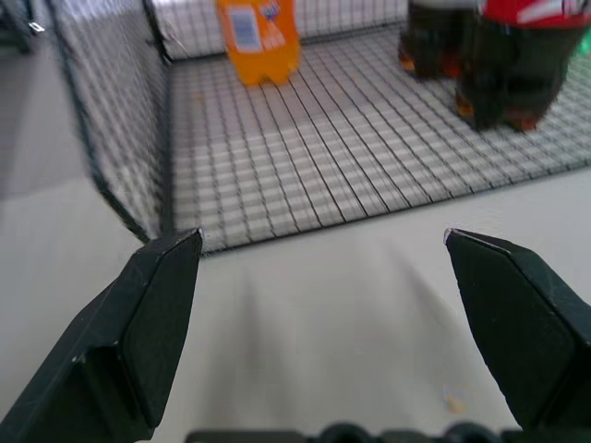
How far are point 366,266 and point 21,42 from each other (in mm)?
461

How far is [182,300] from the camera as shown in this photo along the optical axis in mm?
87

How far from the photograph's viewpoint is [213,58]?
35.0 cm

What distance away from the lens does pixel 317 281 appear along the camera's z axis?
167 millimetres

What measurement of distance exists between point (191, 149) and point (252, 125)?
0.048 m

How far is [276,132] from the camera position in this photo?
260mm

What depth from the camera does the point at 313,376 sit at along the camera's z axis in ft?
0.448

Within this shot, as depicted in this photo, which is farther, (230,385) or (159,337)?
(230,385)

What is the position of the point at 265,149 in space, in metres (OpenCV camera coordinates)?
(-0.020, -0.049, 0.246)

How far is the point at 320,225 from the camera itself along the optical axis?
19.2 centimetres

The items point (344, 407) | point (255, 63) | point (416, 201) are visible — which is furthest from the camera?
point (255, 63)

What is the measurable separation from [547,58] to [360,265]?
15.8cm

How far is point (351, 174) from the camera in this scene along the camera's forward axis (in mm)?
219

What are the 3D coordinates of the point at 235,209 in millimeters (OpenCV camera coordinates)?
(-34, -8, 209)

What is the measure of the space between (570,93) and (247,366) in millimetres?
296

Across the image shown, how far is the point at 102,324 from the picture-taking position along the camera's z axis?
6.1cm

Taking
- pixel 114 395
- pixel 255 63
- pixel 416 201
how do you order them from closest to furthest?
pixel 114 395 → pixel 416 201 → pixel 255 63

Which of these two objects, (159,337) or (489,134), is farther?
(489,134)

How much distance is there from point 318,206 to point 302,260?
0.039m

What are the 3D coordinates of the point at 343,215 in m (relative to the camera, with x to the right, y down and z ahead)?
(0.025, -0.004, 0.195)

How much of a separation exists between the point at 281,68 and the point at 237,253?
0.179 metres

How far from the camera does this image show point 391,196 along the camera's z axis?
203 mm

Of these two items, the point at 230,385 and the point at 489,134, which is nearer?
the point at 230,385
